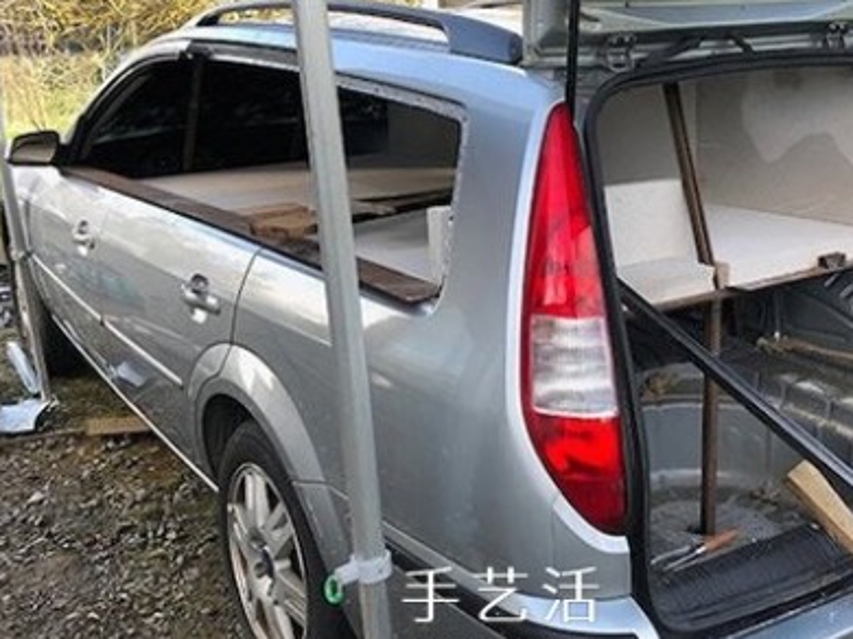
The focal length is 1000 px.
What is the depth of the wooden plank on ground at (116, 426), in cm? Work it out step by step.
Opposite edges: (82, 429), (146, 424)
Real span ≈ 24.8 cm
Apparent span = √((146 - 82)² + (429 - 424)²) = 64 px
Distance from the camera = focal length · real span / apparent span = 1000 · 24.8 / 64 = 387.5 cm
